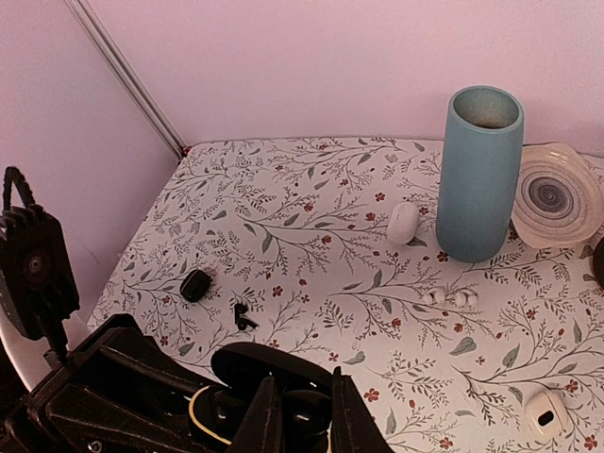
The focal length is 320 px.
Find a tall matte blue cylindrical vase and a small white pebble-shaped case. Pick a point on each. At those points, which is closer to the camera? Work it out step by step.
Tall matte blue cylindrical vase: at (481, 170), depth ~ 25.6 cm
Small white pebble-shaped case: at (403, 222), depth ~ 42.6 cm
Compare the depths: 25.6 < 42.6
Closer: tall matte blue cylindrical vase
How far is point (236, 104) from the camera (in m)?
0.63
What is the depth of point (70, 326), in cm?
13.6
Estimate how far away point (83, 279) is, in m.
0.59
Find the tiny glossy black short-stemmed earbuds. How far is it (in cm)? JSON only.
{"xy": [243, 316], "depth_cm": 44.7}
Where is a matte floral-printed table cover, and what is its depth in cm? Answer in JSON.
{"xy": [311, 189], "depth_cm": 54.9}
